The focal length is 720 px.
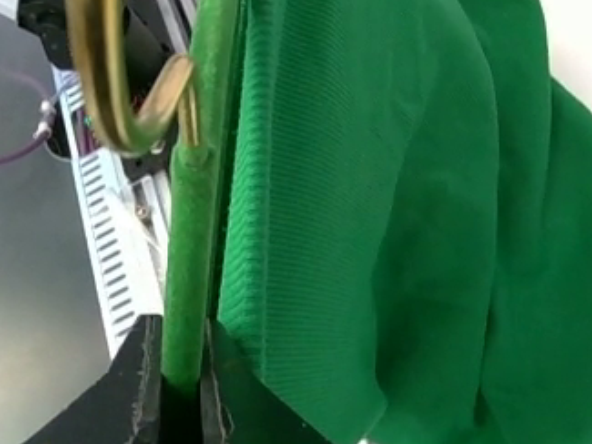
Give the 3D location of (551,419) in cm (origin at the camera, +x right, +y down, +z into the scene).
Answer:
(11.5, 9.1, 34.4)

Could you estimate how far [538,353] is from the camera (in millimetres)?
352

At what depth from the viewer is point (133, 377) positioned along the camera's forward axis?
10.2cm

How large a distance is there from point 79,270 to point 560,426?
35.4 cm

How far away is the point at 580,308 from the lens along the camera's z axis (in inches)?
13.80

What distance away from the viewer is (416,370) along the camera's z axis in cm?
33.5

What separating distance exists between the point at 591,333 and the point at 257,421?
0.295 metres

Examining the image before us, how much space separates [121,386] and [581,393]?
294 mm

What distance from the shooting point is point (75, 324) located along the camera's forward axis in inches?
20.48

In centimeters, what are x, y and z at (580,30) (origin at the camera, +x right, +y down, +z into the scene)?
(17.5, -12.0, 47.6)

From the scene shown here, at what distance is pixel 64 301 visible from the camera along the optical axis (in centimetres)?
53.3

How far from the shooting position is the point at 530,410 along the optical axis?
348mm

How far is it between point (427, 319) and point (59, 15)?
321 millimetres

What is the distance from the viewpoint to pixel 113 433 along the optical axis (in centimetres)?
8.1

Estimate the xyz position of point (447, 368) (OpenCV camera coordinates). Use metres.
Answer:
(0.068, 0.068, 0.341)

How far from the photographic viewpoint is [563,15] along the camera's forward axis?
485 millimetres
